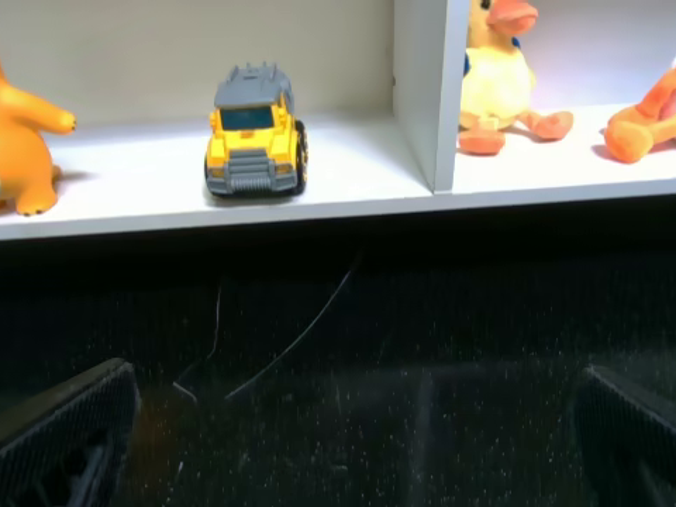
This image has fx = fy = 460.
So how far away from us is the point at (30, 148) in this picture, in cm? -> Around 28.4 centimeters.
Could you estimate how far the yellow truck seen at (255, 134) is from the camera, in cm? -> Around 27.5 centimeters.
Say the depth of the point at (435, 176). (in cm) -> Around 29.1 centimeters.
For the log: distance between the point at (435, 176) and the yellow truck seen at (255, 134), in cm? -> Around 11.5 centimeters.
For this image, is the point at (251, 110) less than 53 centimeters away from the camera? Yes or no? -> Yes.
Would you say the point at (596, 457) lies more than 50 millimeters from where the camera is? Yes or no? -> Yes.
